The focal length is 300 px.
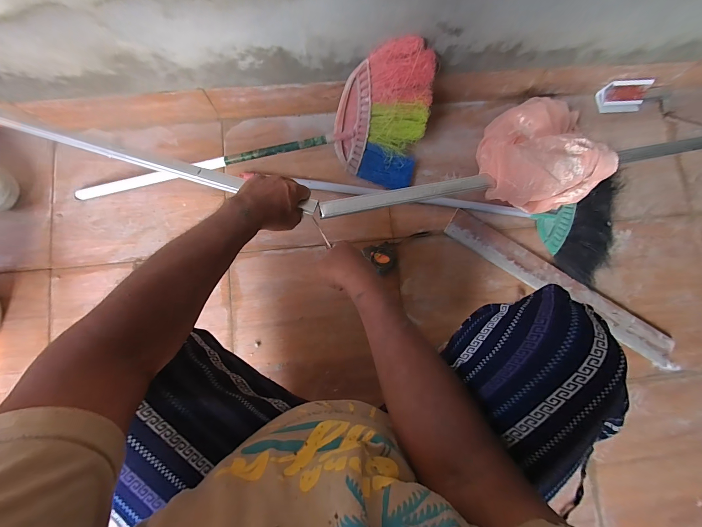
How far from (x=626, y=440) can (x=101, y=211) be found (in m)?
1.366

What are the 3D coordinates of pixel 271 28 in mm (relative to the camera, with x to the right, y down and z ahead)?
(-140, -413, 529)

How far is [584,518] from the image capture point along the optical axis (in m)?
0.675

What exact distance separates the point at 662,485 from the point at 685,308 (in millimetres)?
423

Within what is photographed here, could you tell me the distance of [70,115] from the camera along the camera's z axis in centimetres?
67.6

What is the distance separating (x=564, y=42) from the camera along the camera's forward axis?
635 mm

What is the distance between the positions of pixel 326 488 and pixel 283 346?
47.2cm

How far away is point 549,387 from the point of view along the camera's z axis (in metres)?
0.295

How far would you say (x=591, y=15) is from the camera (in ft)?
1.878

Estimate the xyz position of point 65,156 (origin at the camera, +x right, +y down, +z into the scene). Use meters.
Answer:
(-0.683, -0.255, 0.717)

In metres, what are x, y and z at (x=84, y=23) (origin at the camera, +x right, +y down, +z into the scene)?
(-0.429, -0.386, 0.482)

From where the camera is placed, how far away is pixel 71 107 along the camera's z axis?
655 millimetres

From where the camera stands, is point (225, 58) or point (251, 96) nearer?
point (225, 58)

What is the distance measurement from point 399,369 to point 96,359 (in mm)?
285

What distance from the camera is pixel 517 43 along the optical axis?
62.6 centimetres

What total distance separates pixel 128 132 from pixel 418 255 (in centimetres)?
76.1

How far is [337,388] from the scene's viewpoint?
0.676 meters

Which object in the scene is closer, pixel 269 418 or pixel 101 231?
pixel 269 418

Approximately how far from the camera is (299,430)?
1.045 ft

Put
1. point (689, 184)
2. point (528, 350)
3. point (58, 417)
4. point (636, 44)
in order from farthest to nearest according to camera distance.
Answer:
point (689, 184), point (636, 44), point (528, 350), point (58, 417)

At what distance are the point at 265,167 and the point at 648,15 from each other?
2.784ft

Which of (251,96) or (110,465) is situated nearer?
(110,465)

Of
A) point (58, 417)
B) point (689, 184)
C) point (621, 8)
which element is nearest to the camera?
point (58, 417)
